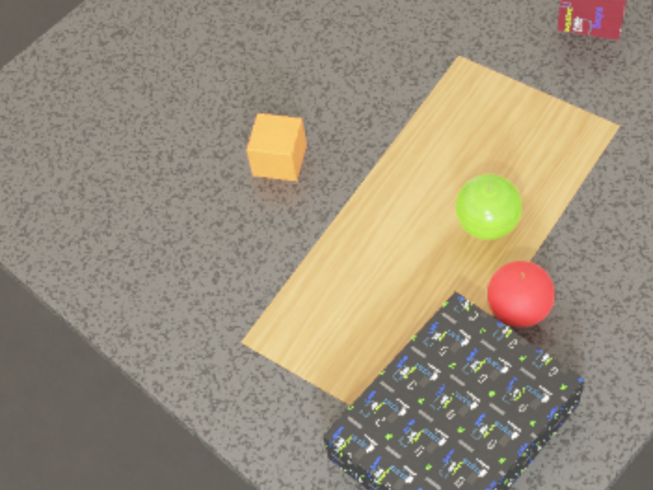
- the block at pixel (276, 146) distance to camera: 142 cm
- the box at pixel (453, 421) camera range: 121 cm
- estimated 3D distance, the box at pixel (453, 421) to the block at pixel (276, 146): 40 cm
- measured depth of the point at (298, 366): 133 cm
- the point at (436, 386) depth: 123 cm
- the point at (518, 272) depth from viewpoint: 129 cm
- the point at (503, 444) depth (from camera): 119 cm
- viewer distance to the point at (451, 353): 125 cm
